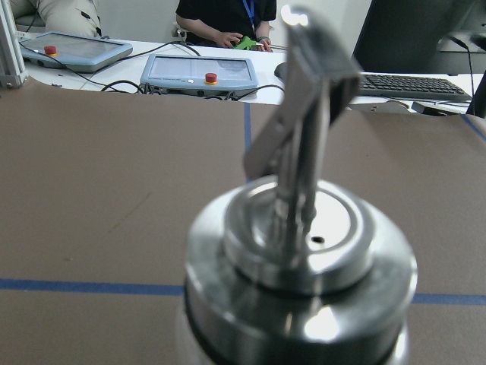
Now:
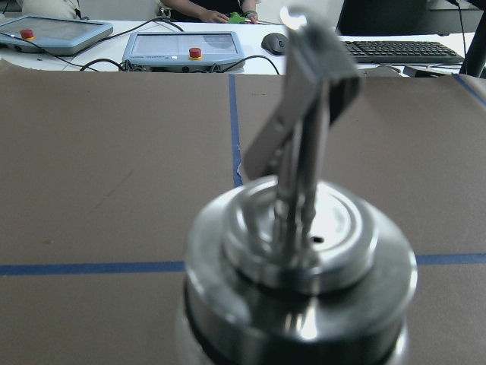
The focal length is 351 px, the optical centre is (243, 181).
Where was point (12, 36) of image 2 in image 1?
[36, 51]
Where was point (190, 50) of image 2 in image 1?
[207, 75]
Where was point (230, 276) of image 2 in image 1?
moved
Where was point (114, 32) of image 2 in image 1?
[133, 52]
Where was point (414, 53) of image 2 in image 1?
[422, 89]
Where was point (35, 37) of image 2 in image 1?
[57, 54]
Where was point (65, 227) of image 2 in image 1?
[84, 246]
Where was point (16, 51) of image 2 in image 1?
[38, 65]
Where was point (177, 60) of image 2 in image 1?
[193, 84]
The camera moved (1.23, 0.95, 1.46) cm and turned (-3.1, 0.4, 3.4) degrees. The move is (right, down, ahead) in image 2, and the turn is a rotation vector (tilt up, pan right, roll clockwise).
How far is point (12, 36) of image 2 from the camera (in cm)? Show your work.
Match in image 1: (36, 51)
Lens distortion: small
Without the rotation = (36, 51) rotated by (3.1, -0.4, -3.4) degrees = (20, 41)
Parallax in x = 20 - 12 = 8 px, too small to triangulate
Depth by eye ≈ 90.6 cm
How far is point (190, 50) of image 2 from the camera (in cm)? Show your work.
Match in image 1: (207, 75)
Lens distortion: small
Without the rotation = (207, 75) rotated by (3.1, -0.4, -3.4) degrees = (197, 56)
Parallax in x = 197 - 190 = 7 px, too small to triangulate
Depth by eye ≈ 83.1 cm
